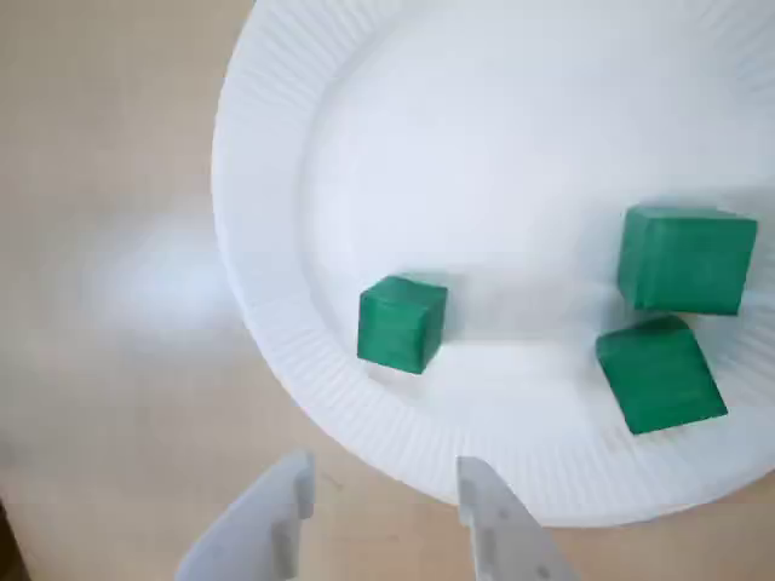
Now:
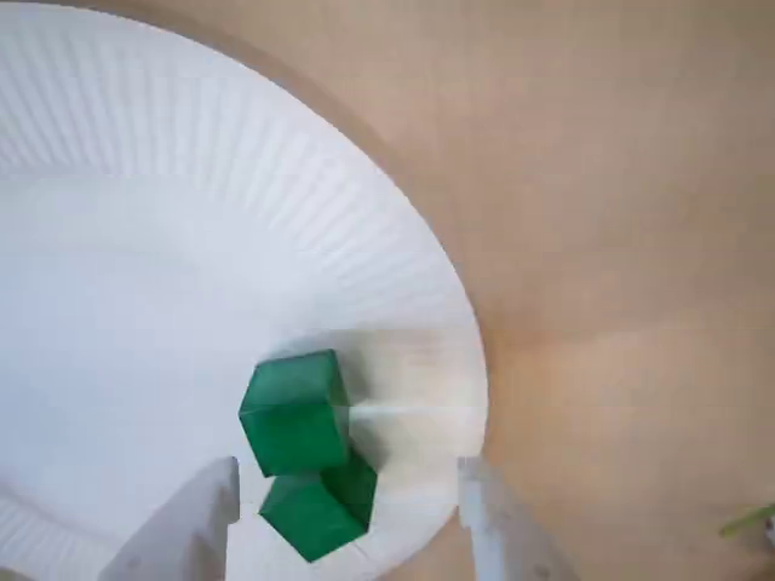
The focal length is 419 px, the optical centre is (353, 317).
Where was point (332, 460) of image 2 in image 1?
[710, 311]
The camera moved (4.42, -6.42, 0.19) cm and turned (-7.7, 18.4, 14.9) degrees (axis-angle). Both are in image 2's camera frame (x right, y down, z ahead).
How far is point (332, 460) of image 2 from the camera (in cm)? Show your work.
Same point in image 1: (710, 311)
Lens distortion: small
Without the rotation = (710, 311) rotated by (7.7, -18.4, -14.9) degrees = (511, 199)
Parallax in y = 199 - 460 = -261 px
Pixels from centre = 199 - 317 = -118 px
Depth = (focal length * move down - pixels from centre * move ahead) / parallax = (419 * (-6.42) - (-118) * 0.19) / (-261) = (-2689.98 - (-22.42)) / (-261) = -2667.56 / (-261) = 10.2 cm
